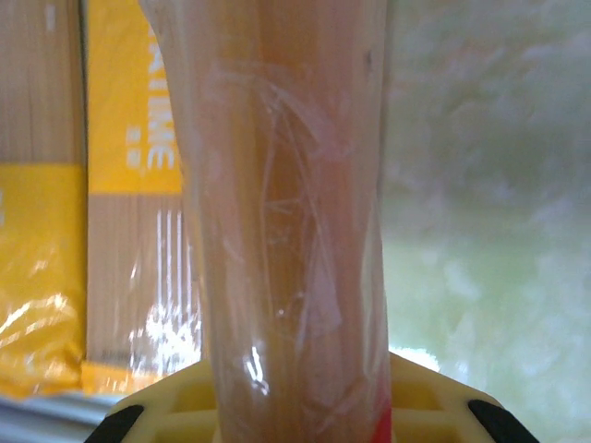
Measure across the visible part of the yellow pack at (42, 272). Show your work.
Physical span ~ 14.5 cm
Opposite edges: (42, 164), (42, 391)
Span in pixels = 391 - 164 = 227 px
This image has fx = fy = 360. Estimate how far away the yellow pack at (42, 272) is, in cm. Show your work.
Depth = focal length * physical span / span in pixels = 360 * 14.5 / 227 = 23.0 cm
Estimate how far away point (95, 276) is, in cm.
22.1
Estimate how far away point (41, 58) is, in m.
0.22
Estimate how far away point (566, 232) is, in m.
0.20
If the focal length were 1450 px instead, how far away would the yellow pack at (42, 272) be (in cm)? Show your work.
Depth = focal length * physical span / span in pixels = 1450 * 14.5 / 227 = 92.6 cm
